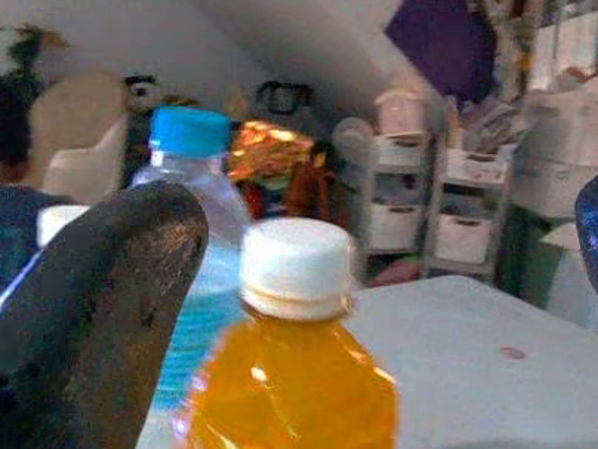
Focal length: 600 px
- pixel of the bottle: (283, 417)
